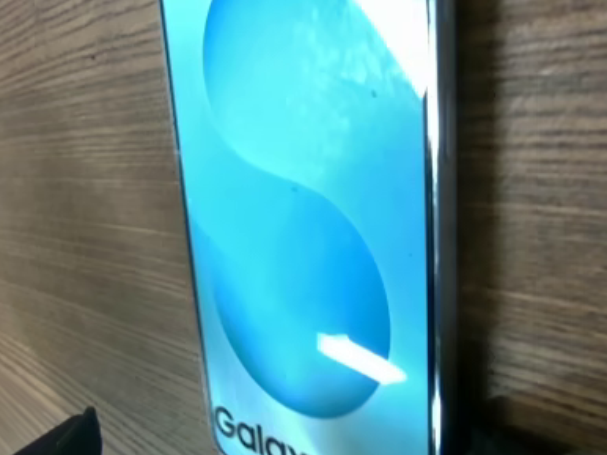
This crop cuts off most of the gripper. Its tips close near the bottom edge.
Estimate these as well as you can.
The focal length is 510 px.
**Question:** Lateral shift needed to align the end effector with the phone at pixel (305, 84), in millimetres? Roughly is fine. Format: JSON Use signs: + is left.
**Answer:** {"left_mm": -5}

**Question:** What's the along-axis gap between the gripper tips and the phone, in millimetres? Roughly is fine. Format: JSON
**Answer:** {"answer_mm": 26}

